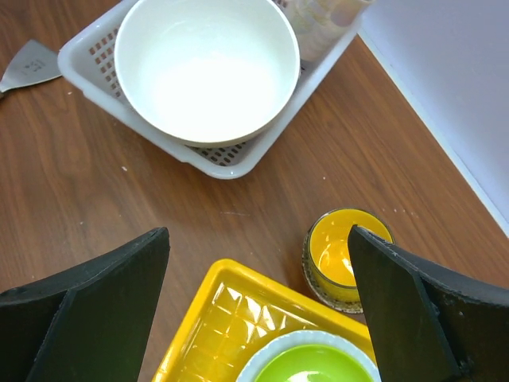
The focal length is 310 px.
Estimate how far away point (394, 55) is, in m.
0.57
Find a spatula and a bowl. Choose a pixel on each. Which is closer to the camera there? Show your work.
Spatula: pixel (33, 67), depth ≈ 45.6 cm
Bowl: pixel (209, 69), depth ≈ 37.2 cm
Comparison: 37.2 < 45.6
Answer: bowl
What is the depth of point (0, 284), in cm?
35.4
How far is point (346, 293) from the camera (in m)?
0.32
